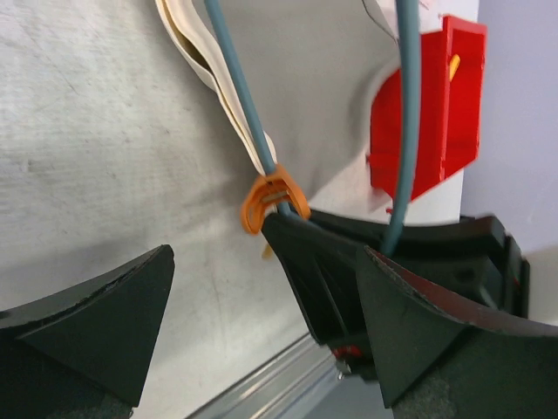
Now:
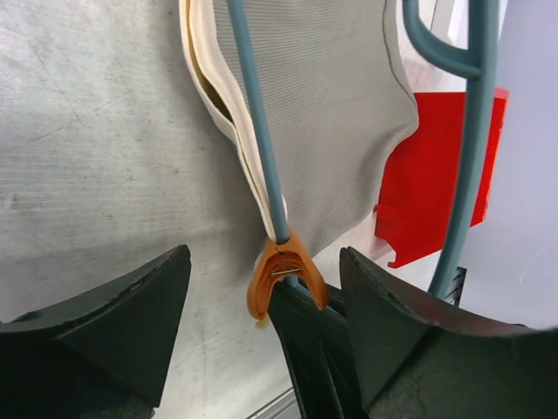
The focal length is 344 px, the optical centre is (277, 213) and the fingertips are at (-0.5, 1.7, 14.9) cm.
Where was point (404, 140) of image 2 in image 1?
[388, 79]
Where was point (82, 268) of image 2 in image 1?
[96, 222]
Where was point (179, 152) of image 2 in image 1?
[167, 114]
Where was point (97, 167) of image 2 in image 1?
[96, 131]
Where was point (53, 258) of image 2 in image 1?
[70, 214]
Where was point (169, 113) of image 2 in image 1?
[153, 79]
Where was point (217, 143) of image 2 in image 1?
[201, 103]
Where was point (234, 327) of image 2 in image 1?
[243, 276]
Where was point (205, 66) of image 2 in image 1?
[180, 24]
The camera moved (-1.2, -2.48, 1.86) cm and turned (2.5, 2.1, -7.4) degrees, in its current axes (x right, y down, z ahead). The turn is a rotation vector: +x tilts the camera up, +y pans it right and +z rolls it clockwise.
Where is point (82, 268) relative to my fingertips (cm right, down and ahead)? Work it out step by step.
Match in image 1: (96, 222)
Lens distortion: small
With the camera's turn undone = (96, 222) rotated by (-2.5, -2.1, 7.4) degrees = (79, 213)
Disparity in y = 213 - 268 = -55 px
Pixels from centre = 213 - 213 = 0 px
Depth = (focal length * move down - pixels from centre * move ahead) / disparity = (344 * (-2.48) - 0 * 1.86) / (-55) = (-853.12 - 0) / (-55) = -853.12 / (-55) = 15.5 cm
Right of the camera = (x - centre x) * depth / focal length = (82 - 277) * 15.5 / 344 = -8.8 cm
Down from the camera = (y - centre y) * depth / focal length = (268 - 213) * 15.5 / 344 = 2.5 cm
Offset = (right, down, depth) - fingertips = (-8.8, 2.5, 15.5) - (-0.5, 1.7, 14.9) = (-8.3, 0.8, 0.6) cm
Between the fingers? no
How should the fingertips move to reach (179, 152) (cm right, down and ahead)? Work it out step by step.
Match in image 1: (167, 114)
Lens distortion: small
With the camera's turn undone = (167, 114) rotated by (-2.5, -2.1, 7.4) degrees = (167, 115)
Disparity in y = 115 - 152 = -37 px
Pixels from centre = 115 - 213 = -98 px
Depth = (focal length * move down - pixels from centre * move ahead) / disparity = (344 * (-2.48) - (-98) * 1.86) / (-37) = (-853.12 - (-182.28)) / (-37) = -670.84 / (-37) = 18.1 cm
Right of the camera = (x - centre x) * depth / focal length = (179 - 277) * 18.1 / 344 = -5.2 cm
Down from the camera = (y - centre y) * depth / focal length = (152 - 213) * 18.1 / 344 = -3.2 cm
Offset = (right, down, depth) - fingertips = (-5.2, -3.2, 18.1) - (-0.5, 1.7, 14.9) = (-4.7, -4.9, 3.2) cm
Between the fingers? no
